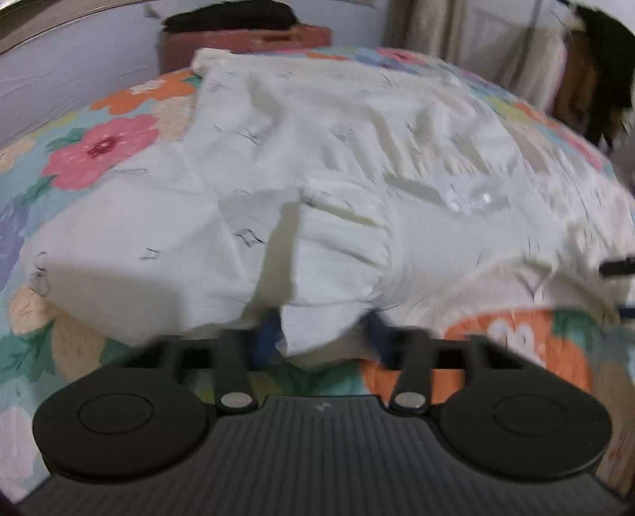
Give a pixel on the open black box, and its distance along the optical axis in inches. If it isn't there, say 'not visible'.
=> not visible
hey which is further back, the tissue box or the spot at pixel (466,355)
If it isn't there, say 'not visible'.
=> not visible
How far off is the spot at pixel (422,376) from whoever took this picture (inches)?
=> 2.8
